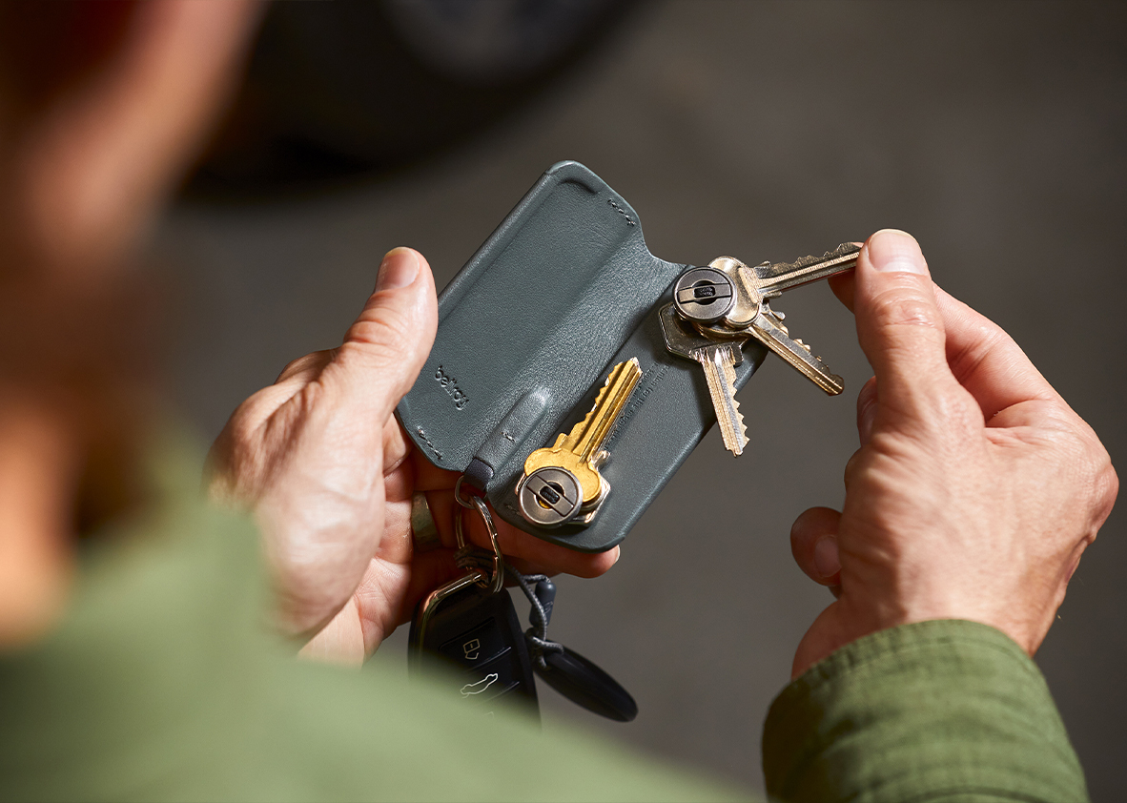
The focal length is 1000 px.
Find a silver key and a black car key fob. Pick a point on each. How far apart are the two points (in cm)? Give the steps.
Silver key: pixel (771, 320), depth ≈ 28.5 cm
Black car key fob: pixel (475, 648), depth ≈ 29.6 cm
Gap across the image ≈ 12.8 cm
Depth gap = 29.6 - 28.5 = 1.1 cm
Distance = √(gap across the image² + depth gap²) = √(12.8² + 1.1²) = 12.8 cm
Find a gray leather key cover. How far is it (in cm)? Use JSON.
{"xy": [559, 354], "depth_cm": 29.0}
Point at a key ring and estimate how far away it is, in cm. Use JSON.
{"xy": [493, 538], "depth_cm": 29.1}
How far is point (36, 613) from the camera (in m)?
0.140
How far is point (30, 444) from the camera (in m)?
0.151
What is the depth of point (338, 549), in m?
0.263
